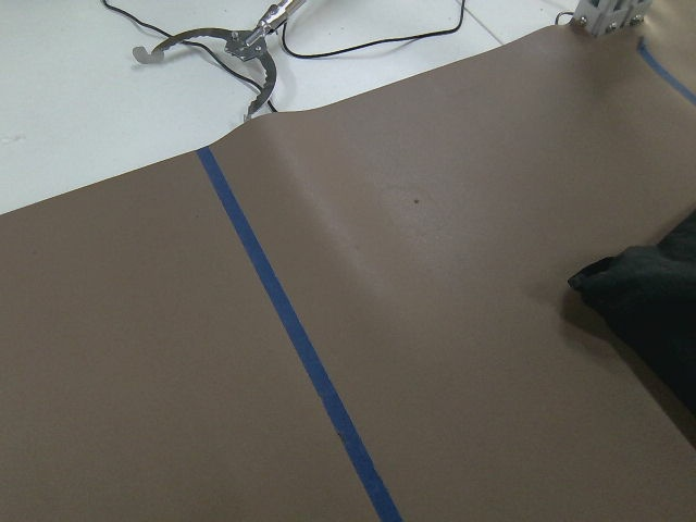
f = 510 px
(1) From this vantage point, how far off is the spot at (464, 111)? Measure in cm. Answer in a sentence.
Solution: The spot at (464, 111) sits 41.5 centimeters from the camera.
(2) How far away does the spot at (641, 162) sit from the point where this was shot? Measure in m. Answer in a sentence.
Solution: The spot at (641, 162) appears at a camera distance of 0.393 meters.
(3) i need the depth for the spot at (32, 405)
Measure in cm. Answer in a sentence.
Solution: The depth of the spot at (32, 405) is 28.3 centimeters.
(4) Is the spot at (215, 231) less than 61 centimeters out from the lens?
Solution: yes
